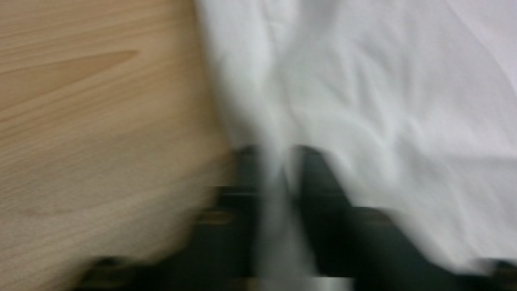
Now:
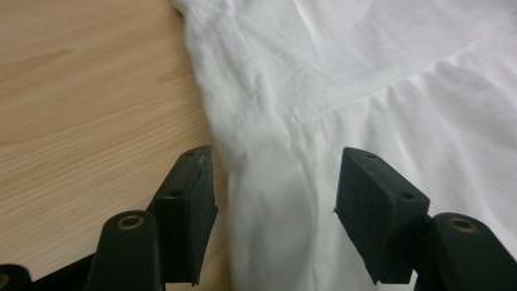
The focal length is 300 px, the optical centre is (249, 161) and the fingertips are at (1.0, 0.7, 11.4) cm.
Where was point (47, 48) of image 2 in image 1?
[101, 46]
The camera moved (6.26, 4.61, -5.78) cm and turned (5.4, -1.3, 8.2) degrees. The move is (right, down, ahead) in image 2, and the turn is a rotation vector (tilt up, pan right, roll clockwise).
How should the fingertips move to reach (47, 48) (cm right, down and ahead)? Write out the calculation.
In image 1: (101, 46)
Lens distortion: small
Corrected for the turn = (101, 46) rotated by (-5.4, 1.3, -8.2) degrees = (101, 99)
Parallax in x = 101 − 47 = 54 px
Pixels from centre = 101 − 249 = -148 px
Depth = (focal length × move right − pixels from centre × move ahead) ÷ parallax = (300 × 6.26 − (-148) × (-5.78)) ÷ 54 = (1878 − 855.44) ÷ 54 = 1022.56 ÷ 54 = 18.9 cm
Right of the camera ≈ -12.9 cm
Down from the camera ≈ -7.2 cm
Offset = (right, down, depth) − fingertips = (-12.9, -7.2, 18.9) − (1.0, 0.7, 11.4) = (-13.9, -7.9, 7.5) cm
If I closed now, would that point be between the fingertips? no
